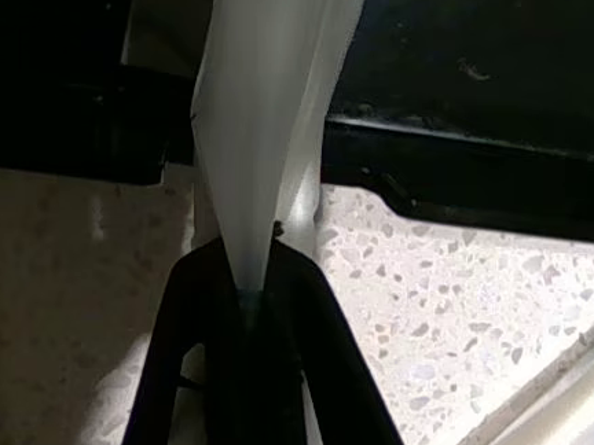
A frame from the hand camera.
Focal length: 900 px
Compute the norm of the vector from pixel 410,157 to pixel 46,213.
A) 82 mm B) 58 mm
A
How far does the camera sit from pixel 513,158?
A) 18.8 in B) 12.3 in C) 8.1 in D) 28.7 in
C
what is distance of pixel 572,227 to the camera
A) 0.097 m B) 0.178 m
B
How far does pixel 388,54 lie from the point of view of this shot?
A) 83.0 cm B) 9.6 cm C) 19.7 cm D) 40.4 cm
C
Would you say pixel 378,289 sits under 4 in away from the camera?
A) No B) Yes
A
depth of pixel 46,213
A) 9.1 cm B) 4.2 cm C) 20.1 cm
C
